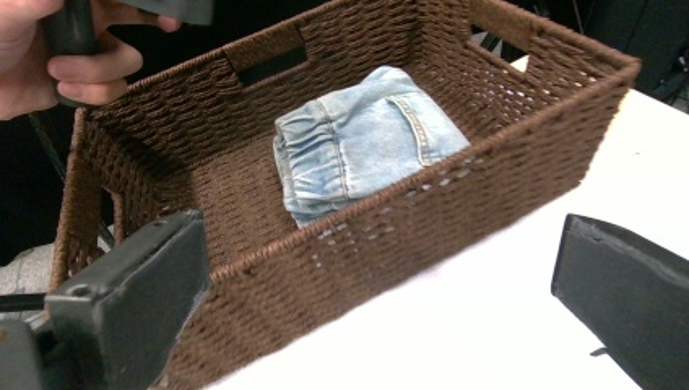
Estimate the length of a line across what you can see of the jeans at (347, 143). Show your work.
True span ≈ 15.9 cm
Edge pixels: (279, 177), (433, 102)
Span in pixels = √((433 − 279)² + (177 − 102)²) = 171 px
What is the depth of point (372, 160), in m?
0.286
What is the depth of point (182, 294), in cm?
7.6
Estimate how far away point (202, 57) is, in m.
0.350
